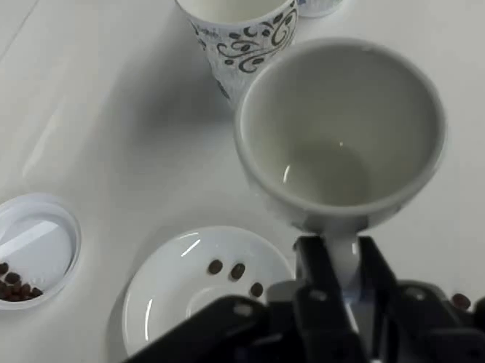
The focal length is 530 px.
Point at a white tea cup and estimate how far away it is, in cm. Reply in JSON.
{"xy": [344, 107], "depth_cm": 18.4}
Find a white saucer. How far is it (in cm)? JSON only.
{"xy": [144, 297], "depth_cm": 37.1}
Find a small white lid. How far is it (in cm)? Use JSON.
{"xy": [60, 232], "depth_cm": 42.0}
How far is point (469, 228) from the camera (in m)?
0.371
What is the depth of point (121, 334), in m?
0.374
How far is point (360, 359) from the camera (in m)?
0.096
